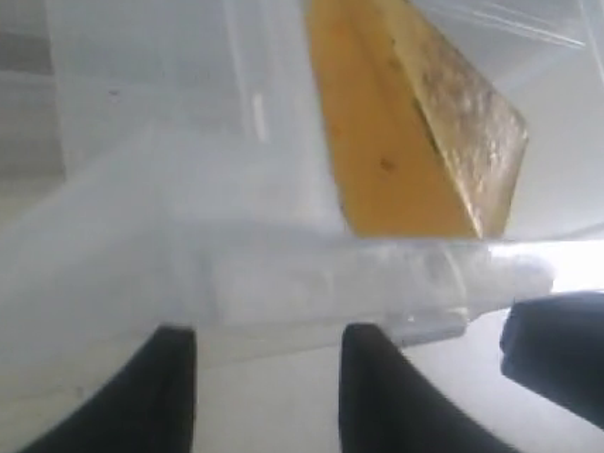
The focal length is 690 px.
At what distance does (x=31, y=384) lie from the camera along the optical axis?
0.26m

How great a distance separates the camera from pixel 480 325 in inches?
18.17

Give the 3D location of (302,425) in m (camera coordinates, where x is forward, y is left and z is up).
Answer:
(0.333, 0.000, -0.095)

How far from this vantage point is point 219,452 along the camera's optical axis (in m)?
0.30

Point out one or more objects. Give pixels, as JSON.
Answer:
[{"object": "yellow sponge", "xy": [409, 124]}]

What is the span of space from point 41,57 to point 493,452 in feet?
0.63

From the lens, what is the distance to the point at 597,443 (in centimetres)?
48.8

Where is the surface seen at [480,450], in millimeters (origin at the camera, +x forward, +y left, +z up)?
(80, -20, -25)

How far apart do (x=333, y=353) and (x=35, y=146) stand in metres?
0.18

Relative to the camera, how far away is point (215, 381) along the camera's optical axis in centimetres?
31.3

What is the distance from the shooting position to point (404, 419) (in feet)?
0.29

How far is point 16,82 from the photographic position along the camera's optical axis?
0.745ft

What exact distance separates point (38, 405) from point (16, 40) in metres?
0.13

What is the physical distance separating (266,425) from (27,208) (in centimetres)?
14.3

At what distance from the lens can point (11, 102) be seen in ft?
0.78
